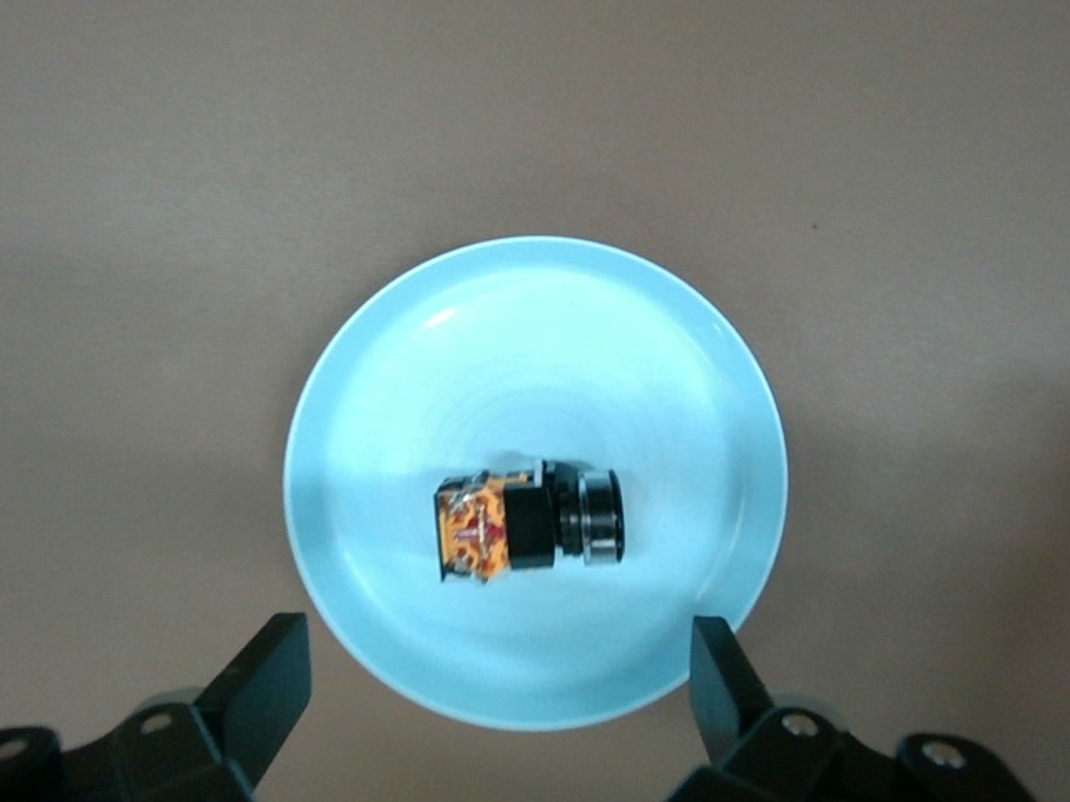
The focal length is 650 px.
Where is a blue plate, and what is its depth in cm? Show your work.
Location: (507, 355)
Edge pixels: (358, 658), (710, 306)
Size in the image = √((710 − 358)² + (658 − 306)²) = 498 px
Actual size ≈ 18.6 cm
Depth = focal length × actual size / size in the image = 650 × 18.6 / 498 = 24.3 cm
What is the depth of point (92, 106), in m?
0.237
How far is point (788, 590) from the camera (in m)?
0.270
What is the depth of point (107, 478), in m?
0.252
